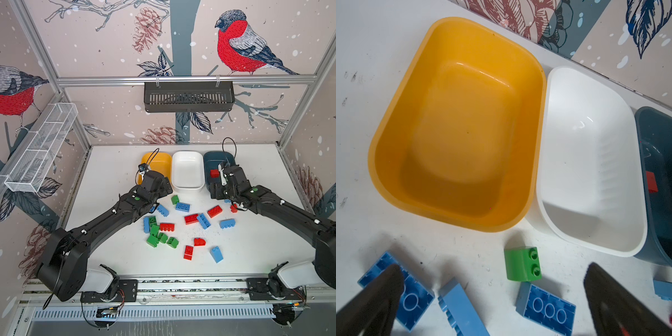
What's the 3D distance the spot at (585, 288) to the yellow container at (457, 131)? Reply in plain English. 22.2 centimetres or so.
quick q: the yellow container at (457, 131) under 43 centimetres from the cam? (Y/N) Y
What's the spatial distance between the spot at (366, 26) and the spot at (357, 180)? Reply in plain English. ~22.0 centimetres
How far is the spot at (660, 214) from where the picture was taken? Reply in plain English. Around 36.8 centimetres.
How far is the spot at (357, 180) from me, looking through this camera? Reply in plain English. Roughly 20.2 centimetres.
